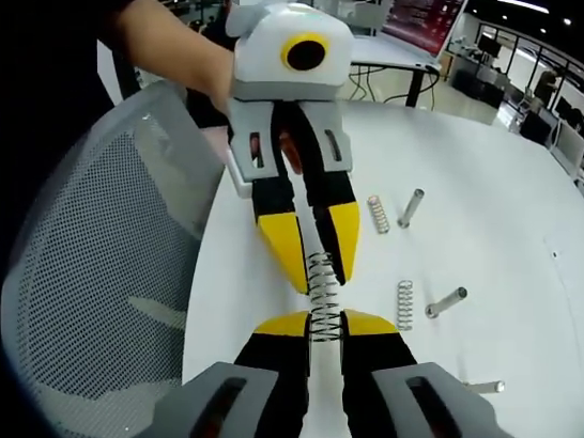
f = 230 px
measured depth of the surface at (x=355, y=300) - 208 millimeters
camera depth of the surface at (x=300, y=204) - 289 millimeters
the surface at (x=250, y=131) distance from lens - 137 millimeters
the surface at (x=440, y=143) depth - 392 millimeters
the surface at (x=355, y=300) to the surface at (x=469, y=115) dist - 3883 millimeters
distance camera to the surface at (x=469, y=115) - 2470 millimeters
